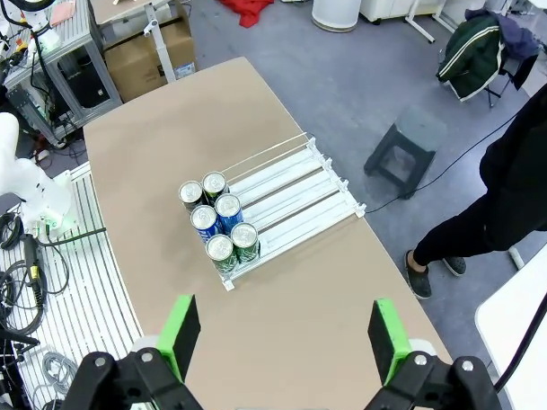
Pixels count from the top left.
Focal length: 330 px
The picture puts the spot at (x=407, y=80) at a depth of 222.7 cm.
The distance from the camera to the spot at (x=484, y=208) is 92.1 cm.
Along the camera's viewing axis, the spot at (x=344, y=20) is 229.3 cm out.
